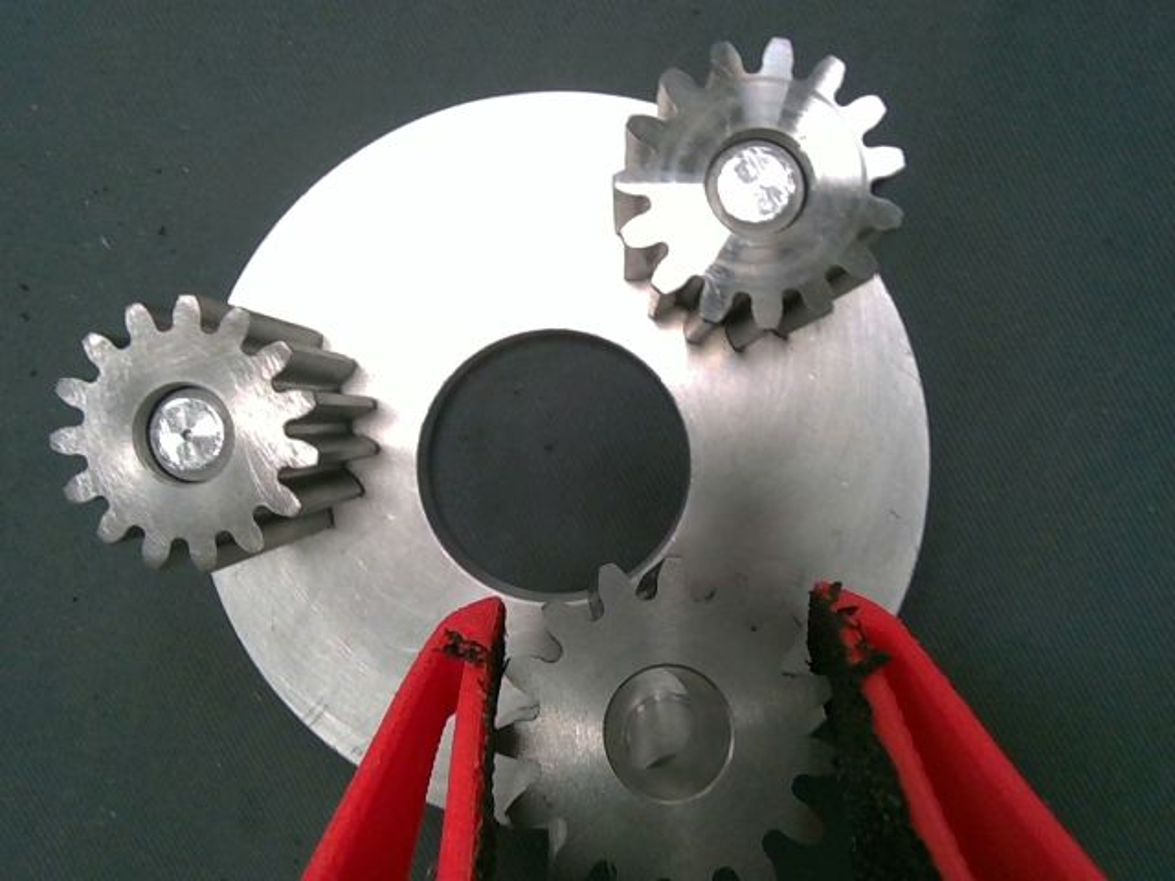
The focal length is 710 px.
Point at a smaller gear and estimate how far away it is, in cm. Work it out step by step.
Location: (661, 736)
Endpoints: (516, 720), (821, 720)
Span in pixels = 821 − 516 = 305 px
Physical span ≈ 3.7 cm
Depth = focal length × physical span / span in pixels = 710 × 3.7 / 305 = 8.6 cm
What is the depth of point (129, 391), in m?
0.105
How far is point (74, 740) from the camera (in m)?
0.138
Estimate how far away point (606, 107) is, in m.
0.128
